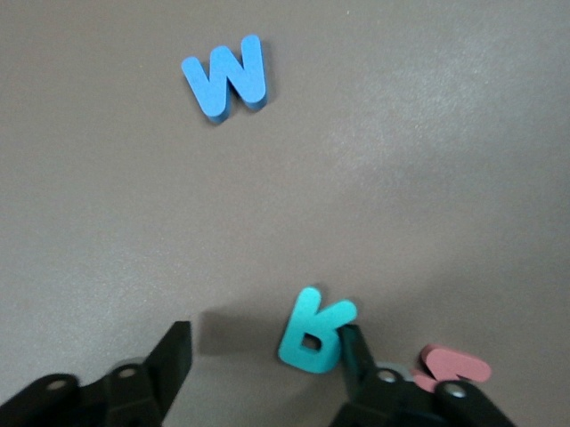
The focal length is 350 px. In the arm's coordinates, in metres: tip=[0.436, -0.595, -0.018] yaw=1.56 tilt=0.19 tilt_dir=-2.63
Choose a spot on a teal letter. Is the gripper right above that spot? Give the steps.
Teal letter: at (313, 331)
Where the gripper would land: (266, 347)
Error right in the picture ≈ 0.023 m
Error up in the picture ≈ 0.012 m
Picture right, in the arm's axes = (cos(yaw), sin(yaw)) = (cos(1.56), sin(1.56)) = (0.011, 1.000)
Picture up, in the arm's axes = (-sin(yaw), cos(yaw)) = (-1.000, 0.011)
Move = error right × picture right + error up × picture up = 0.023 × (0.011, 1.000) + 0.012 × (-1.000, 0.011) = (-0.012, 0.023) m
New position = tip + move = (0.436, -0.595) + (-0.012, 0.023) = (0.424, -0.572) m
Length of the move = √((-0.012)² + 0.023²) = 0.026 m
Lined up (within 0.02 m)? 0.026 ≥ 0.02, so no
